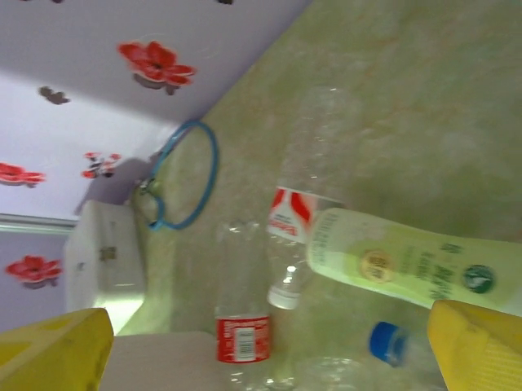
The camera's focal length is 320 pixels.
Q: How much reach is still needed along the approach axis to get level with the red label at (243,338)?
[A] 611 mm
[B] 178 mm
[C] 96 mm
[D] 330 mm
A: [B]
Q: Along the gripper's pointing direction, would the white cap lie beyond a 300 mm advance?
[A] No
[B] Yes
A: [A]
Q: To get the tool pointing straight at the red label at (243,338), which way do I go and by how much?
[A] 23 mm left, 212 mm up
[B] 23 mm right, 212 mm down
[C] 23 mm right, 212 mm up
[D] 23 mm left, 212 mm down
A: [D]
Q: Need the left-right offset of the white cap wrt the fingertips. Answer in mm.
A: 19 mm right
